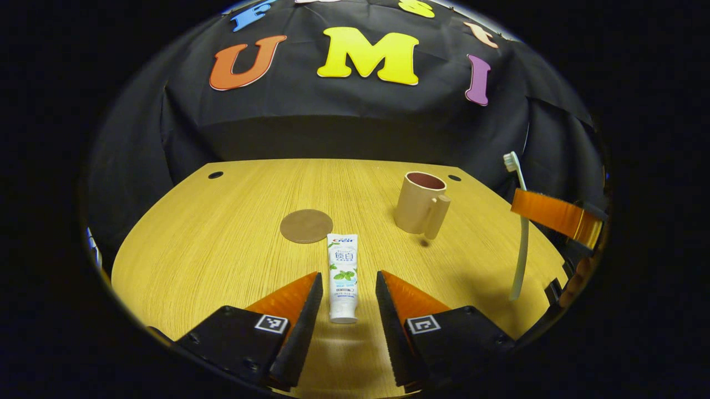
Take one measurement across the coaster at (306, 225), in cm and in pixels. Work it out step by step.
Actual size ≈ 9.4 cm
Opposite edges: (279, 226), (333, 226)
Size in the image = 333 - 279 = 54 px
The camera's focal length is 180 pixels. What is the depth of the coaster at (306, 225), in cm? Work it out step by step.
Depth = focal length × actual size / size in the image = 180 × 9.4 / 54 = 31.3 cm
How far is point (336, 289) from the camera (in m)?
0.167
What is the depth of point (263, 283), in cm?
18.7
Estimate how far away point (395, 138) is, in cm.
62.0
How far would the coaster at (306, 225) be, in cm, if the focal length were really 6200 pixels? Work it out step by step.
Depth = focal length × actual size / size in the image = 6200 × 9.4 / 54 = 1079.3 cm
